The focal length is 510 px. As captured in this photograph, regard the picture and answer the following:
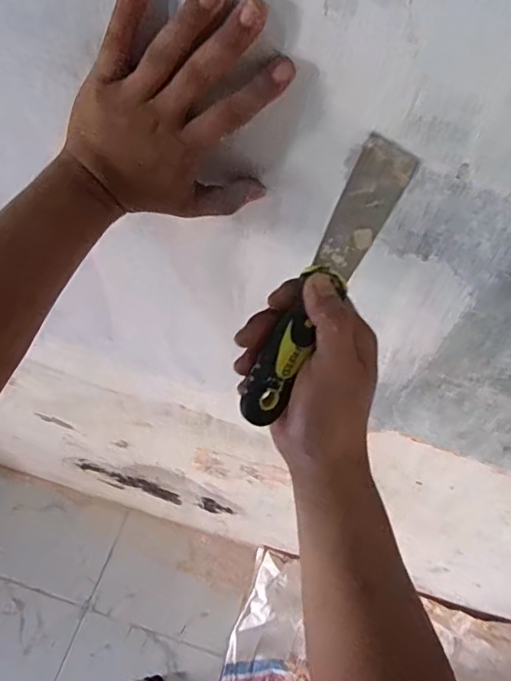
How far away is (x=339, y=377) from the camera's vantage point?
31.8 cm

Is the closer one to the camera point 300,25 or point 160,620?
point 300,25

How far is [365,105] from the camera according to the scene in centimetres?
30.6

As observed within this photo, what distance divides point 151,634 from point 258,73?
138.5cm

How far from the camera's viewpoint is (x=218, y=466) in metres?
0.945

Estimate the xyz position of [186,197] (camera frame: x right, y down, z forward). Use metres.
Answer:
(-0.050, -0.104, 0.369)

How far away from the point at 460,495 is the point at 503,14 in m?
0.659

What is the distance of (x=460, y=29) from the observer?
0.258m

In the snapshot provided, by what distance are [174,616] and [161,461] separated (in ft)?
1.814

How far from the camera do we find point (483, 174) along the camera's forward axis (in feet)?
1.052

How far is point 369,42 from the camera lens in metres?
0.276

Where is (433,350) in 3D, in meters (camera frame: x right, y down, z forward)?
(0.167, 0.009, 0.480)

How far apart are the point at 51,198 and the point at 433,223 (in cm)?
26.7

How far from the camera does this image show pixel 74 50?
33.0 cm

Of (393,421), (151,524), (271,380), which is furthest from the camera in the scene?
(151,524)

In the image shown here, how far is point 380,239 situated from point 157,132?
179 millimetres

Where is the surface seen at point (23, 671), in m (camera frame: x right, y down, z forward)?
(-0.576, 0.821, 1.270)

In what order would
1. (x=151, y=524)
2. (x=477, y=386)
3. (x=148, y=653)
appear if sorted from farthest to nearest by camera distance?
(x=151, y=524) > (x=148, y=653) > (x=477, y=386)

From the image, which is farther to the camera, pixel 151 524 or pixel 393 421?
pixel 151 524

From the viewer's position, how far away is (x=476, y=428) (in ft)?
1.883

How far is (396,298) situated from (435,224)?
0.088 m

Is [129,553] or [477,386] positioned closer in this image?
[477,386]

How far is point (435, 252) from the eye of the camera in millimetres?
383
